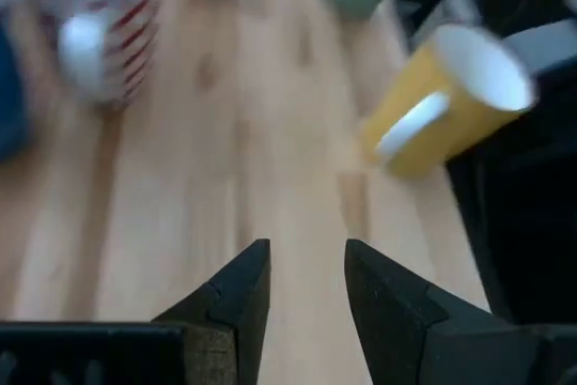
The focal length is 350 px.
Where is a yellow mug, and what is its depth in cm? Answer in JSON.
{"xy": [463, 91], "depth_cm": 23.3}
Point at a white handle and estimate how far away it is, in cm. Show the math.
Position in the image: (430, 108)
Edge pixels: (377, 153), (446, 95)
Size in the image = √((446 - 377)² + (153 - 95)²) = 90 px
True size ≈ 6.7 cm
Depth = focal length · true size / size in the image = 350 · 6.7 / 90 = 26.1 cm
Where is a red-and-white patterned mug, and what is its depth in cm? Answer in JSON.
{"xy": [99, 30], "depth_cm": 18.8}
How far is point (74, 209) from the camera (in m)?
0.230
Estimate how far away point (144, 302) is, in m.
0.218
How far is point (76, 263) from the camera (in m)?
0.215
